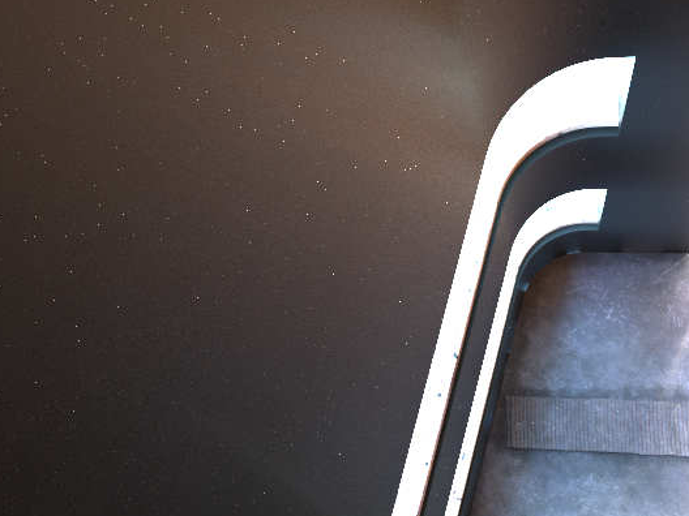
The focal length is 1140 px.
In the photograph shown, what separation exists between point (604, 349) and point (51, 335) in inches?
401

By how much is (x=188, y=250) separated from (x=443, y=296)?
3203 millimetres

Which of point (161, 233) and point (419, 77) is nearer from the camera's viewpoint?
point (161, 233)

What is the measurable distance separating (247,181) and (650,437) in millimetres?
9661

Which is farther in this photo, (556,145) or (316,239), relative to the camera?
(556,145)

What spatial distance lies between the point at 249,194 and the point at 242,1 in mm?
390

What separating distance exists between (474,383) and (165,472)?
5907 millimetres

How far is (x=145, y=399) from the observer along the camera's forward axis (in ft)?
5.47

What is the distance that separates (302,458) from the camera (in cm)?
286

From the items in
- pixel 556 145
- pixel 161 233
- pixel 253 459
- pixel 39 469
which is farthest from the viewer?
pixel 556 145

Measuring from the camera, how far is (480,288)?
21.3 ft

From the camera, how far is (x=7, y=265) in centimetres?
115

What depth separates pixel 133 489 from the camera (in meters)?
1.73

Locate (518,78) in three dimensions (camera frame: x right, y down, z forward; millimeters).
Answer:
(733, -745, 4802)

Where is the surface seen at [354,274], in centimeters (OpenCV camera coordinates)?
(2, 4, 289)

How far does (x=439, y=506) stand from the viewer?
7.23m

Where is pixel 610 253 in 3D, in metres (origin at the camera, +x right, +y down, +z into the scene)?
(2.50, -0.07, 11.19)

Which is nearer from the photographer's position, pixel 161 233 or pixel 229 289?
pixel 161 233

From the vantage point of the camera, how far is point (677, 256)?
36.3ft

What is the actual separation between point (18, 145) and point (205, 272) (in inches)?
27.1

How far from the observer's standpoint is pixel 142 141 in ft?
4.55

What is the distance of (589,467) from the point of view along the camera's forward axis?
11.0 m

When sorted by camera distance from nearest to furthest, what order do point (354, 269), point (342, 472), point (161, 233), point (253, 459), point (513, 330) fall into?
1. point (161, 233)
2. point (253, 459)
3. point (354, 269)
4. point (342, 472)
5. point (513, 330)
